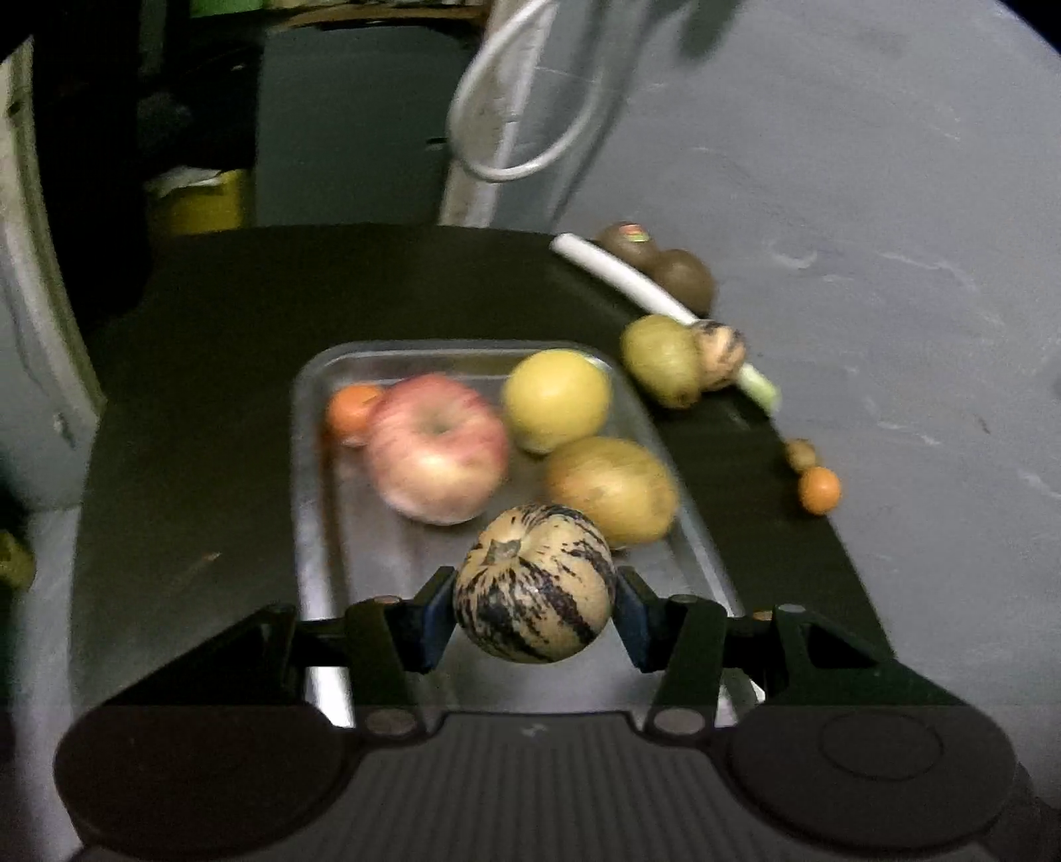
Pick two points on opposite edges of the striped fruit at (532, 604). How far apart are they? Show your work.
Actual size ≈ 4.4 cm
Opposite edges: (527, 663), (543, 505)
Apparent size = sqrt((543 - 527)^2 + (663 - 505)^2) = 159 px
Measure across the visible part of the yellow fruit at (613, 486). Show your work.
Actual size ≈ 6.4 cm
Opposite edges: (561, 447), (668, 528)
Apparent size = sqrt((668 - 561)^2 + (528 - 447)^2) = 134 px
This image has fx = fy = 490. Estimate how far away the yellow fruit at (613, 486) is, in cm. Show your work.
Depth = focal length * actual size / apparent size = 490 * 6.4 / 134 = 23.4 cm
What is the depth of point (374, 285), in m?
0.330
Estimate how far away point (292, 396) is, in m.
0.254
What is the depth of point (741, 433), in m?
0.351
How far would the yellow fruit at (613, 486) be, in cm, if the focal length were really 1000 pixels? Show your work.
Depth = focal length * actual size / apparent size = 1000 * 6.4 / 134 = 47.8 cm
